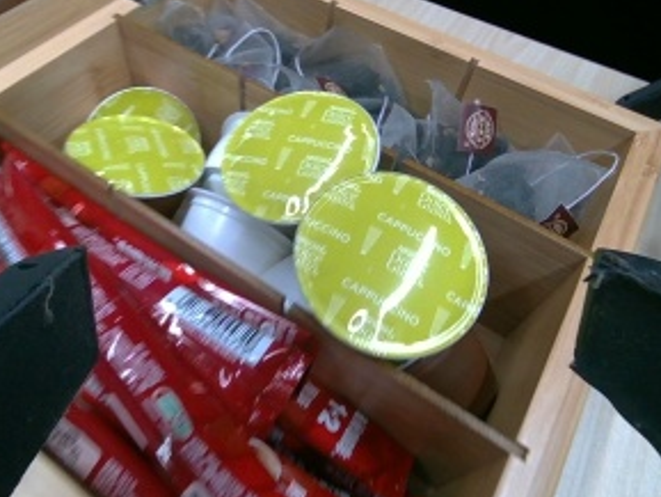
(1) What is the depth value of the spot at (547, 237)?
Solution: 165 millimeters
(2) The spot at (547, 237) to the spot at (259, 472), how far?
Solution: 114 millimeters
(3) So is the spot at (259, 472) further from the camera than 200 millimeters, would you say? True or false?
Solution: false
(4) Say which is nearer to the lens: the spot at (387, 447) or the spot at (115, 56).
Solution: the spot at (387, 447)
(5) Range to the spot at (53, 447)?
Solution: 117 millimeters
